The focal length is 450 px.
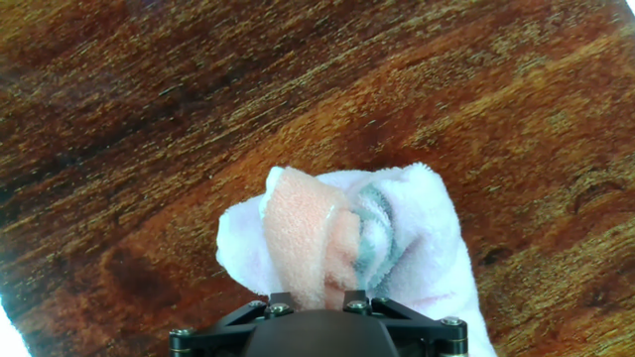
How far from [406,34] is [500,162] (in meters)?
0.102

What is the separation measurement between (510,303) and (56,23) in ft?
1.143

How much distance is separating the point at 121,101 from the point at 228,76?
73 mm

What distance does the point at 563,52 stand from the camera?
0.285 m

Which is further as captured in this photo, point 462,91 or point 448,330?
point 462,91

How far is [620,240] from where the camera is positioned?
0.284 m

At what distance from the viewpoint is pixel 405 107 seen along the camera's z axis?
289mm

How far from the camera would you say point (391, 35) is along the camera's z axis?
0.289 metres

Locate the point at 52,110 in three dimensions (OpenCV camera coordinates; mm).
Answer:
(-179, -49, 298)

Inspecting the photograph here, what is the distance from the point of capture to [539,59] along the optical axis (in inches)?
11.24

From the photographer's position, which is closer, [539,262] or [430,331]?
[430,331]

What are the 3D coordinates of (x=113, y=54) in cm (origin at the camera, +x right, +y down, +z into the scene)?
(-13.7, -8.6, 29.6)

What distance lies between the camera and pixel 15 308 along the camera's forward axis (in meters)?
0.300

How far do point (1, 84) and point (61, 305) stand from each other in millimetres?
153

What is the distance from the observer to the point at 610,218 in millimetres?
284

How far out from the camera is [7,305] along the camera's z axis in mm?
300

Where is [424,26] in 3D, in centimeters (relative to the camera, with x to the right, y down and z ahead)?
(6.6, -10.2, 28.8)

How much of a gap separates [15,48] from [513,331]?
0.375 m

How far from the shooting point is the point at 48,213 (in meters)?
0.298

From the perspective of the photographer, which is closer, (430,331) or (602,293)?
(430,331)

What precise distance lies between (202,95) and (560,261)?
25.3cm
